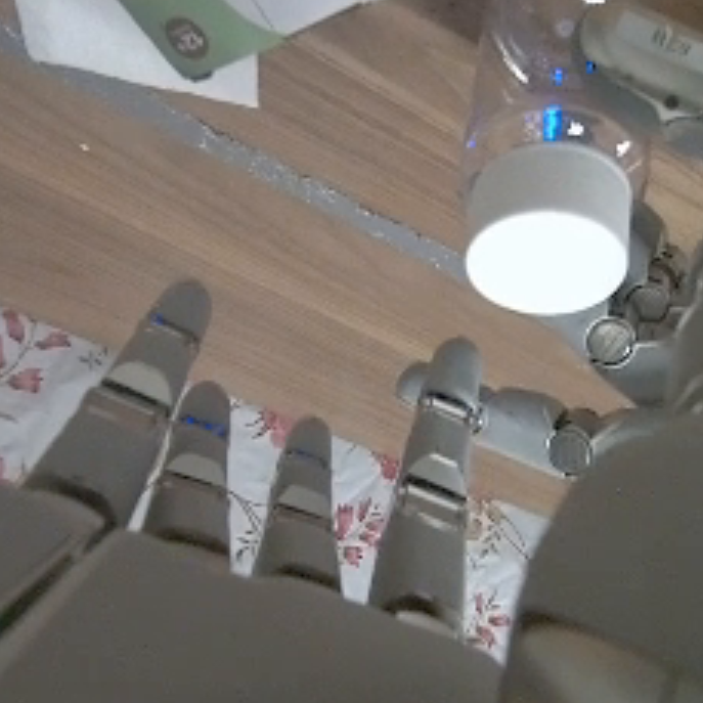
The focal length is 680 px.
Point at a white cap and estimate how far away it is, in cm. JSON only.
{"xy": [551, 240], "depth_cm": 15.4}
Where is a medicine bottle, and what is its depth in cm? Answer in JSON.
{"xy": [566, 38], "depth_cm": 15.6}
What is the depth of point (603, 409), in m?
0.505
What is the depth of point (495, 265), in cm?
16.1
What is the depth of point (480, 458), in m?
0.622
